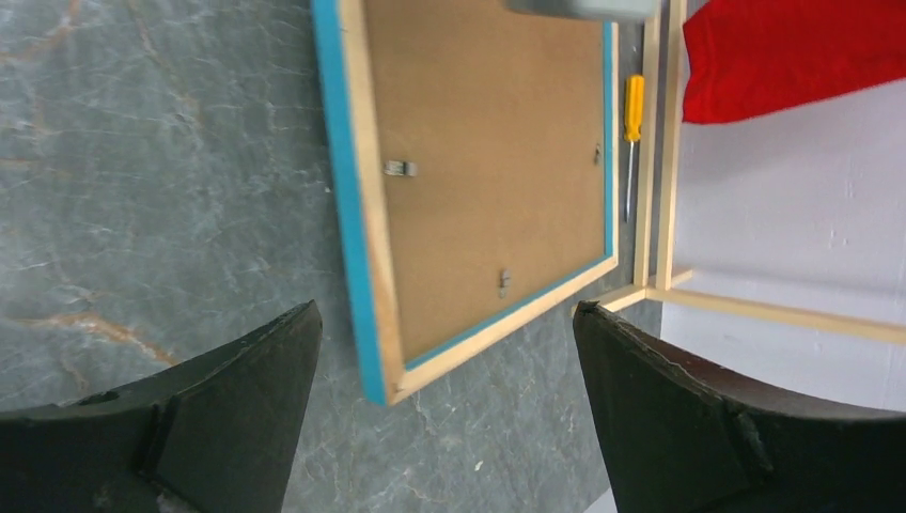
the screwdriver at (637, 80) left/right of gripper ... right
